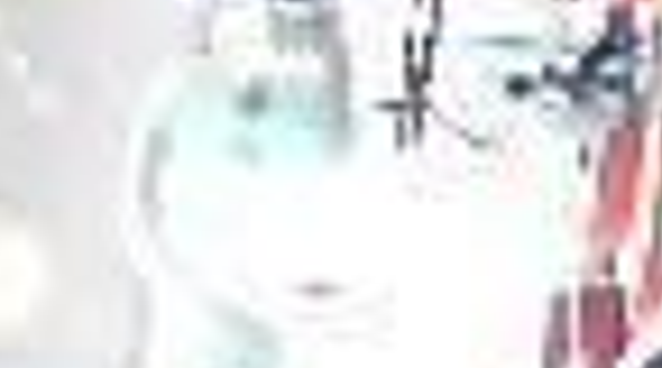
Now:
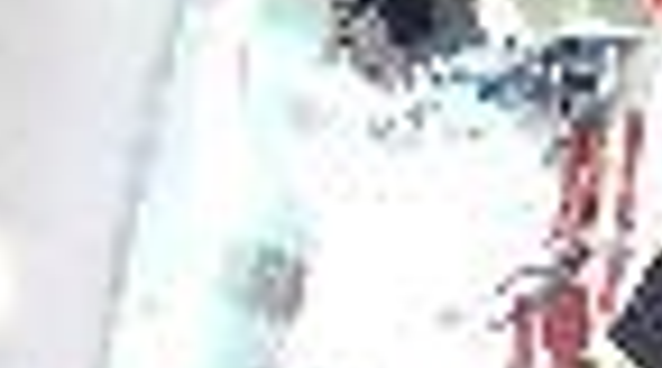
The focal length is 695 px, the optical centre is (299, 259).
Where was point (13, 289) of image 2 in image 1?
[40, 291]
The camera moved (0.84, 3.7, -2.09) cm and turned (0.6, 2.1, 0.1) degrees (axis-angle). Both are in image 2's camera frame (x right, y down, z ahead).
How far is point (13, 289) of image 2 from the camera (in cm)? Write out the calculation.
Same point in image 1: (40, 291)
Lens distortion: too large to triangulate
Estimated depth ~ 270.4 cm
